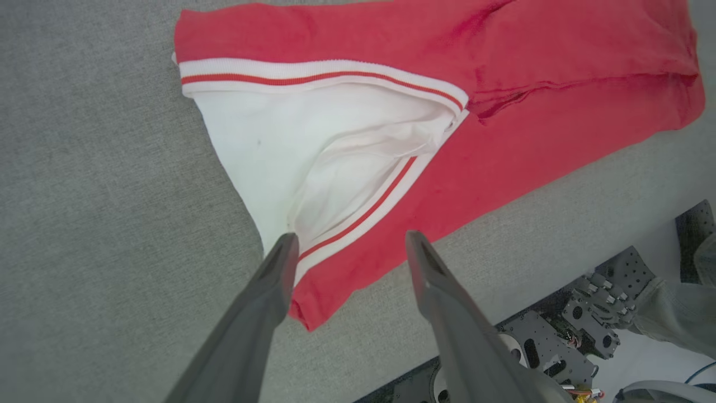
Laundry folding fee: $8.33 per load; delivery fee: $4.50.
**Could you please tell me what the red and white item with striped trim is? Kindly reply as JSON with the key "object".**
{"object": "garment"}

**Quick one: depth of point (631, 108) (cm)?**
26.5 cm or so.

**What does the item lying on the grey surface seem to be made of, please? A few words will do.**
Soft fabric

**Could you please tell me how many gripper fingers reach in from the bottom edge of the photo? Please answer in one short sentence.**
There are two gripper fingers.

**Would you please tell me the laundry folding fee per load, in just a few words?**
$8.33 per load

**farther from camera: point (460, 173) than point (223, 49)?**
Yes

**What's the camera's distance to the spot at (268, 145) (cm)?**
I'd say 17.3 cm.

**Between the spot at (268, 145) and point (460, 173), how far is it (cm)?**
Straight line: 14.5 cm.

